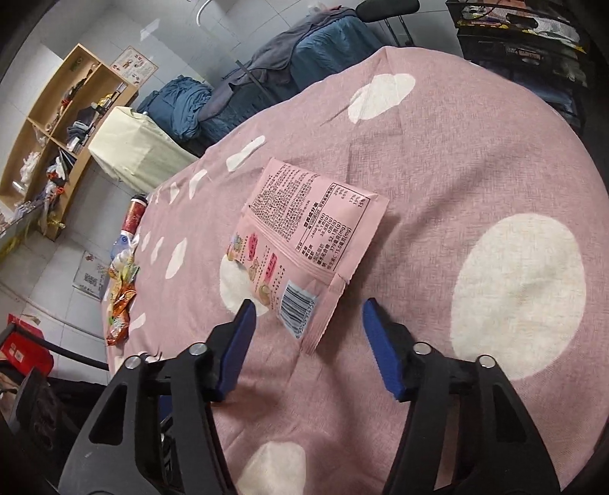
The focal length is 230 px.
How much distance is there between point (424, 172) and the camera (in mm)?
107

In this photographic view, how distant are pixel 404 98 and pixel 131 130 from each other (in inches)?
67.40

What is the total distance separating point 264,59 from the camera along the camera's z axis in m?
0.657

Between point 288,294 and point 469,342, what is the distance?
4.06 inches

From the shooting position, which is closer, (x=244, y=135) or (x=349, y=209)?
(x=349, y=209)

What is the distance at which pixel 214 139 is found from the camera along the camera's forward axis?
1594 mm

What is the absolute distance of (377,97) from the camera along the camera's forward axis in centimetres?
15.2

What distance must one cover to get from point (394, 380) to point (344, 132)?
161 millimetres

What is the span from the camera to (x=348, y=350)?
0.133 m

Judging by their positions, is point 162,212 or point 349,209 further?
point 162,212

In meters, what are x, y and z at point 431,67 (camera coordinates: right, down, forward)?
(0.103, -0.150, 0.133)

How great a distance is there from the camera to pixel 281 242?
0.484 feet

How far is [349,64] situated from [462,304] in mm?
993

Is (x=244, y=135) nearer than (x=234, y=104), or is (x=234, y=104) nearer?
(x=244, y=135)

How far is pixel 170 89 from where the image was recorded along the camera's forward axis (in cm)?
169.8

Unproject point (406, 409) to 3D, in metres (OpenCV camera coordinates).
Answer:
(0.048, 0.081, 0.088)

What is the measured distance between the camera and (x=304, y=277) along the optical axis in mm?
133

